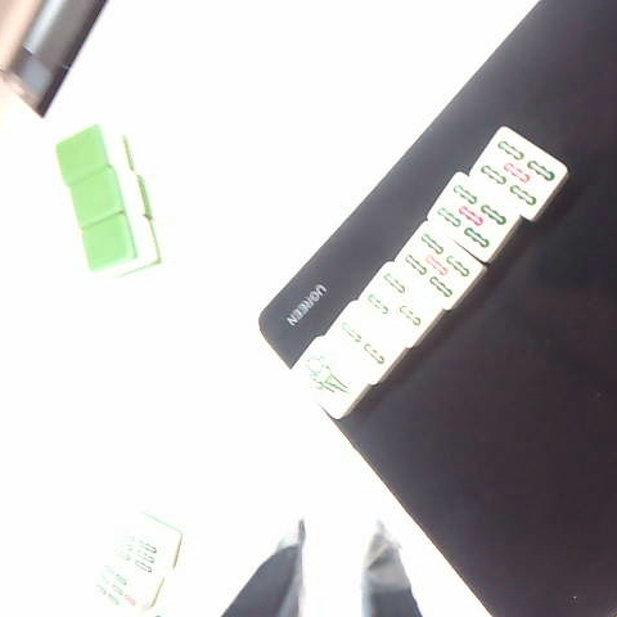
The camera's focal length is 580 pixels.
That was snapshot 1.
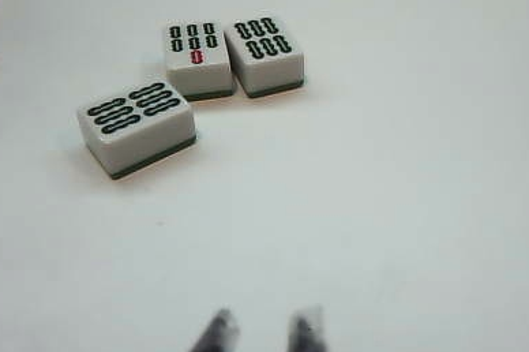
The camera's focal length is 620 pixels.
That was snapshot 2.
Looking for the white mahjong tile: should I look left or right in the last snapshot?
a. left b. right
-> a
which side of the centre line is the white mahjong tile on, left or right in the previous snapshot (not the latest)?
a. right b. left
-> a
